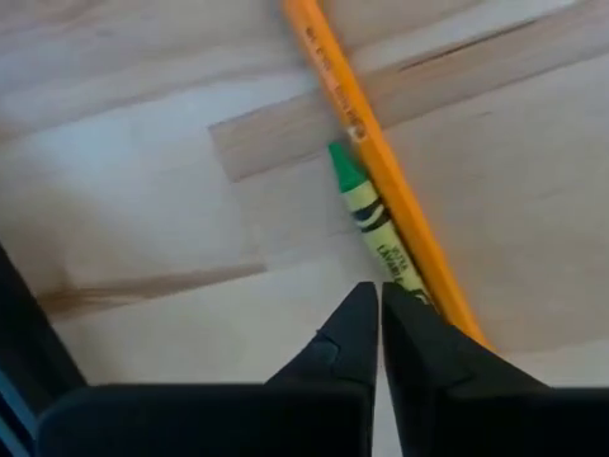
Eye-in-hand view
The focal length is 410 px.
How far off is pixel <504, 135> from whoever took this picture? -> About 3.7 inches from the camera.
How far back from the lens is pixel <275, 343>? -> It's 5.2 inches away.
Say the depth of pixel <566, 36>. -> I'd say 3.3 inches.
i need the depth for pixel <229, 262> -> Close to 4.8 inches.
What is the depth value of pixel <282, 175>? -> Around 4.3 inches.
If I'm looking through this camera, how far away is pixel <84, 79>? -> 4.4 inches, roughly.
